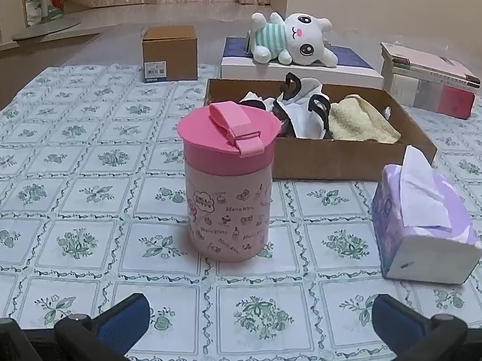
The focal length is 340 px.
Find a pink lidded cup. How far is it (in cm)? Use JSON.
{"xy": [229, 185], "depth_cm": 29.4}
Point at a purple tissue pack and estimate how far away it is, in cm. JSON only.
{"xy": [421, 217], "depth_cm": 31.8}
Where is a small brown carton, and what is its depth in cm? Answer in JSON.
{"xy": [169, 47], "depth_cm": 67.0}
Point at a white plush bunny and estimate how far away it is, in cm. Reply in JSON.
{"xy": [293, 38], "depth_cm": 64.9}
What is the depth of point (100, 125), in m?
0.55
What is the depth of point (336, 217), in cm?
41.5
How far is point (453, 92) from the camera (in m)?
0.70
